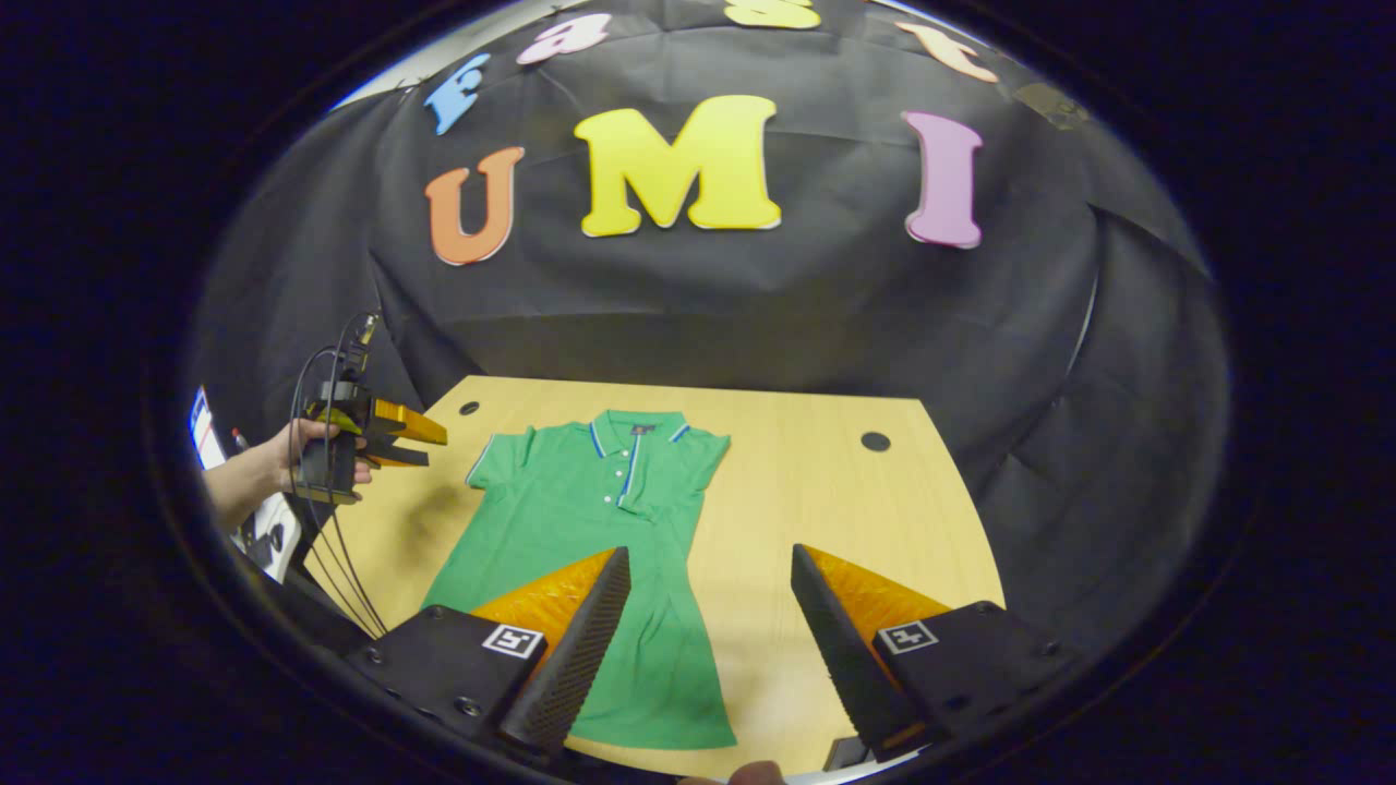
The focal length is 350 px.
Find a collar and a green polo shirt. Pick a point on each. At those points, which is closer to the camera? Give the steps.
Collar: pixel (613, 423), depth ≈ 62.3 cm
Green polo shirt: pixel (593, 483), depth ≈ 49.2 cm
Compare the depths: 49.2 < 62.3
Answer: green polo shirt
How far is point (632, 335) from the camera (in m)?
0.66
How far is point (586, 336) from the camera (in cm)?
68.1
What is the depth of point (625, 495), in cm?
46.5
